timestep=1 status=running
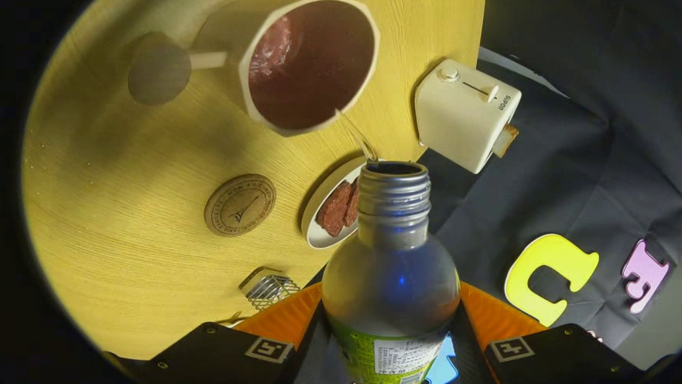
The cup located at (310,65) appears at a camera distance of 15 cm.
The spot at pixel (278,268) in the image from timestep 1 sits 44 cm from the camera.
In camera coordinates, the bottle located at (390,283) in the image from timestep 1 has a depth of 9 cm.
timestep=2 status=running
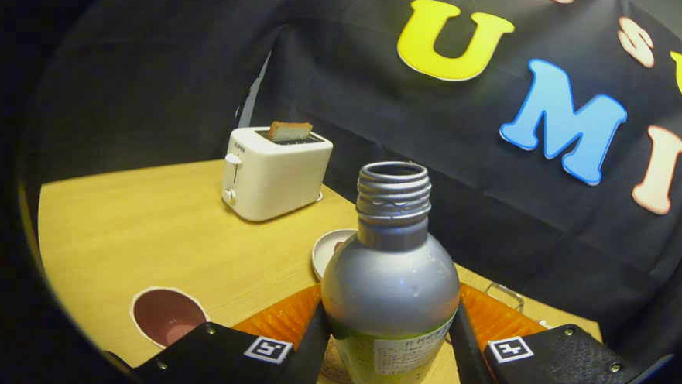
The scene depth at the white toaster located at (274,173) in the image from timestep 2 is 46 cm.
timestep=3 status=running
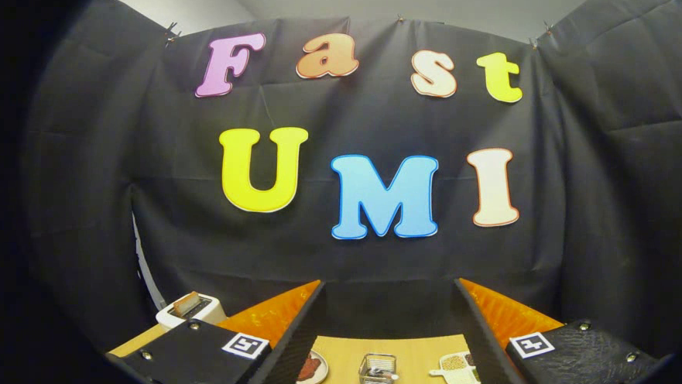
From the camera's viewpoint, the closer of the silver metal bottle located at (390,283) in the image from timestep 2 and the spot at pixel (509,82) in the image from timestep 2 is the silver metal bottle located at (390,283) in the image from timestep 2.
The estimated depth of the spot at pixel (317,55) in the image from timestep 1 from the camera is 15 cm.
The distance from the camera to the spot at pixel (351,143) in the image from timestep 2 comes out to 76 cm.
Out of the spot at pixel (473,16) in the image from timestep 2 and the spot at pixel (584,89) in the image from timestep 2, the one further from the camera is the spot at pixel (473,16) in the image from timestep 2.
